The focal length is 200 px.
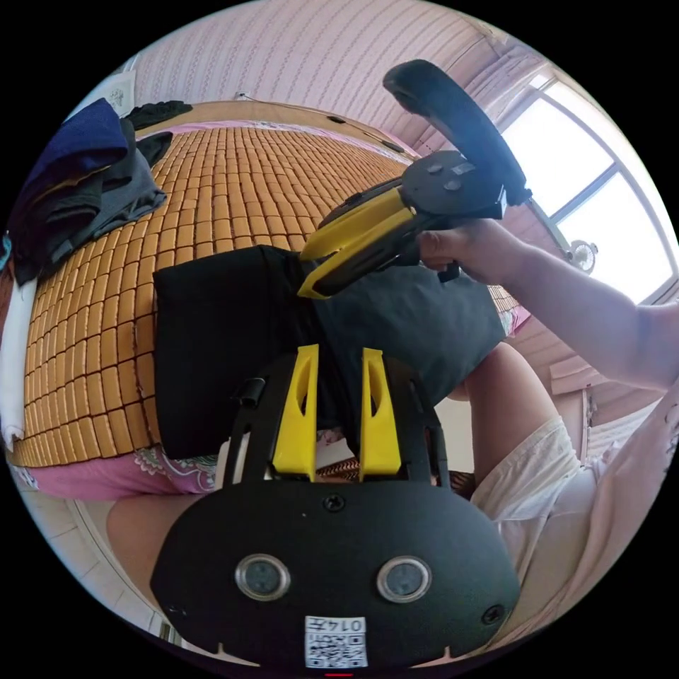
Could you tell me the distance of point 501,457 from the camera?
9.66 inches

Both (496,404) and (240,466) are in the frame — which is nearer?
(240,466)

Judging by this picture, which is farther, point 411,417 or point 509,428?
point 509,428

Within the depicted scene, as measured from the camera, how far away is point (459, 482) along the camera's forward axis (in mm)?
317

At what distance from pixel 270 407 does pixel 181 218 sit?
1.001 feet

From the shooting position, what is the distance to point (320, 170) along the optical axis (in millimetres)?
369

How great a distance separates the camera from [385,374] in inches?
3.87

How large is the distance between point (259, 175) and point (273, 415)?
0.441 metres

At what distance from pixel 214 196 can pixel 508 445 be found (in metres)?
0.647

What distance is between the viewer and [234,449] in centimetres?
6.3

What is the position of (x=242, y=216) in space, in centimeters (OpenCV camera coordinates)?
(-14.1, -18.5, 22.8)

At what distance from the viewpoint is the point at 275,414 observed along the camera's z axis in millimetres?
76

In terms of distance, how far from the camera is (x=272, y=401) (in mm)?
81

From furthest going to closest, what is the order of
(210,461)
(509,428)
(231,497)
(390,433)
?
(509,428), (210,461), (390,433), (231,497)

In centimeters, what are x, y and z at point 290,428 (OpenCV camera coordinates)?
(-2.0, 3.2, 7.2)

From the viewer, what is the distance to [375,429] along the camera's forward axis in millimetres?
73

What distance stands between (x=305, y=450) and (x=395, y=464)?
32 mm

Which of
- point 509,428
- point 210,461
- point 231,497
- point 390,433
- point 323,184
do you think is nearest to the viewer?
point 231,497

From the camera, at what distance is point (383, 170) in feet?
1.784

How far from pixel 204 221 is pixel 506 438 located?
23.28 inches

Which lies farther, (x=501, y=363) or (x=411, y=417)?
(x=501, y=363)

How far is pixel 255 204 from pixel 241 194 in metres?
0.046

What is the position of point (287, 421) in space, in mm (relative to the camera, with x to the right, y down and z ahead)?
(-21, 30, 75)
